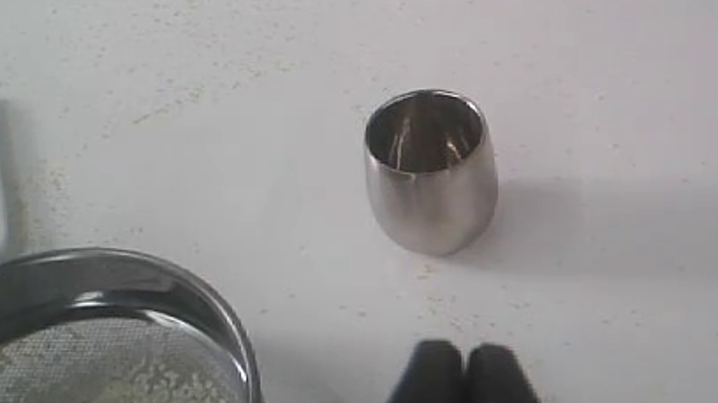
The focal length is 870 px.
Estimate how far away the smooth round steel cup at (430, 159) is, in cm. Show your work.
Real size ≈ 9.3 cm
Endpoints: (426, 90), (436, 253)
Apparent size = sqrt((436 - 426)^2 + (253 - 90)^2) = 163 px
Distance from the camera = focal length * real size / apparent size = 870 * 9.3 / 163 = 49.6 cm
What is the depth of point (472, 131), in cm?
47.2
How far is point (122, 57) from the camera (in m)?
0.650
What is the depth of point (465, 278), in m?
0.481
